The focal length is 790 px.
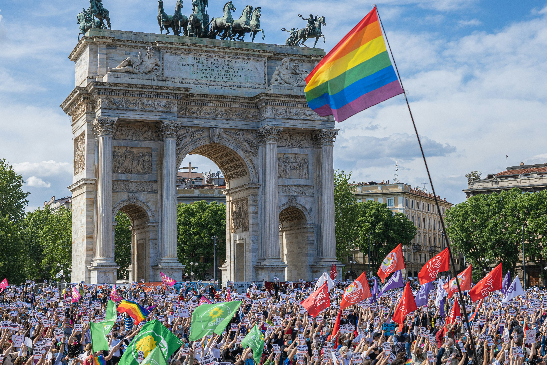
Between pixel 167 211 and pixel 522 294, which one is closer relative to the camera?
pixel 522 294

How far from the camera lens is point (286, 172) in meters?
52.8

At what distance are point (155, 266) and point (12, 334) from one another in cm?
2973

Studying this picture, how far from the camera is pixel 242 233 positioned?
53.2 m

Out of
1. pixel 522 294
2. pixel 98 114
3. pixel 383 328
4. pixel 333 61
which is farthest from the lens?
pixel 98 114

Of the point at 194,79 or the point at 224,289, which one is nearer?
the point at 224,289

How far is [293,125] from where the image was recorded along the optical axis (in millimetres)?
51250

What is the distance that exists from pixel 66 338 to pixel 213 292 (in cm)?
2170

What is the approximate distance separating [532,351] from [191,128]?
36.0 meters

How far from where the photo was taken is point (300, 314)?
25.0 metres

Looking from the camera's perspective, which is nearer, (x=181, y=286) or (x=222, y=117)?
(x=181, y=286)

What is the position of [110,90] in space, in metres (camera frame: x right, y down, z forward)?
(-9.72, -5.47, 46.91)

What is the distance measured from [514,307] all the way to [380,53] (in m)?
17.5

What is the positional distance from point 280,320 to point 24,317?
9.99m

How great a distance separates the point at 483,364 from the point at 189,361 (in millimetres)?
5520

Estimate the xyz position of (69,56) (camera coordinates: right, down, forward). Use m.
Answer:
(-13.49, -8.36, 52.15)

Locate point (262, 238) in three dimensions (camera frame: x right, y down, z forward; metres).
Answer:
(-0.69, 3.63, 50.81)

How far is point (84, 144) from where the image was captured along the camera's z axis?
4863cm

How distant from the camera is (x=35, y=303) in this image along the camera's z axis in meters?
30.4

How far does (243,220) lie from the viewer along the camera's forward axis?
5319 cm

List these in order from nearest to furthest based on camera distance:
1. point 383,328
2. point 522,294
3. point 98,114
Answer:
point 383,328
point 522,294
point 98,114

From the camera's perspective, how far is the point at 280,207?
52.5 metres

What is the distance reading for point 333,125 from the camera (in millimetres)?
52287
